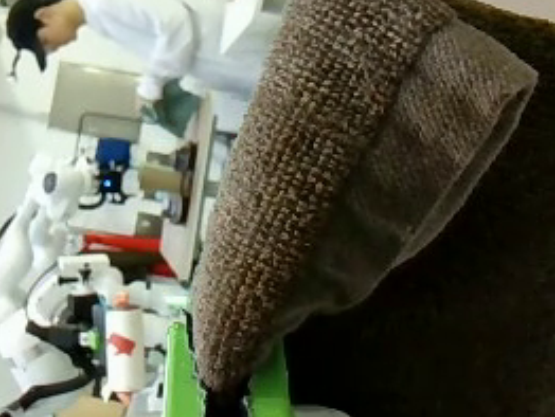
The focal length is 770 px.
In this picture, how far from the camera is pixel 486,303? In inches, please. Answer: Its depth is about 5.7 in.
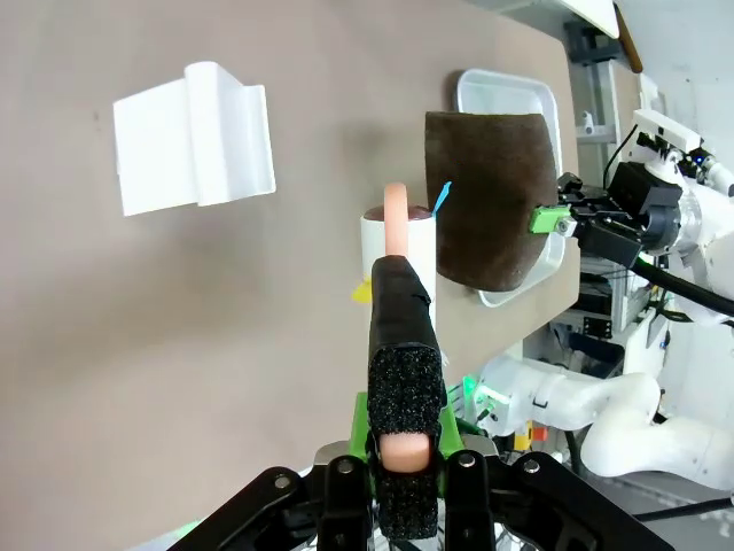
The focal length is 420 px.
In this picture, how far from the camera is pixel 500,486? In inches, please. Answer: Its depth is about 3.8 in.
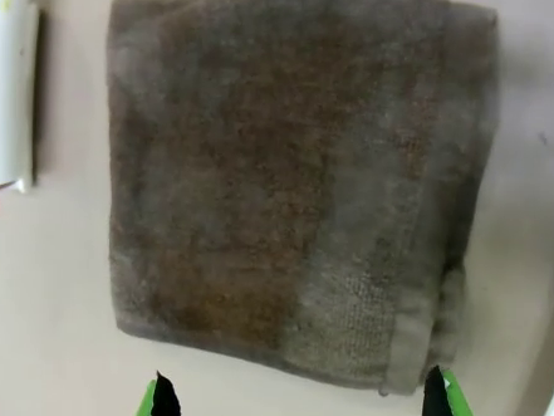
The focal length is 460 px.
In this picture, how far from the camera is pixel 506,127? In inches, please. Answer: Its depth is about 6.2 in.
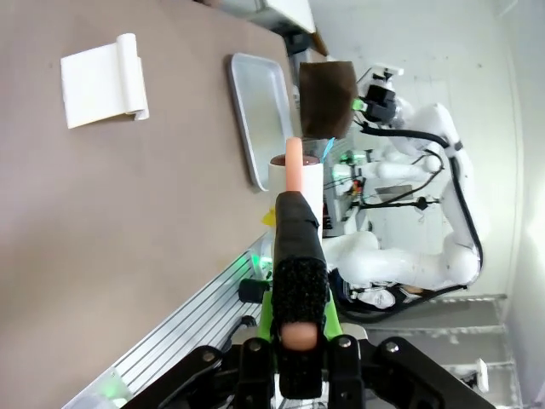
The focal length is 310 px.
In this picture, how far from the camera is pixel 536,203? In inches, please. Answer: Its depth is about 89.4 in.
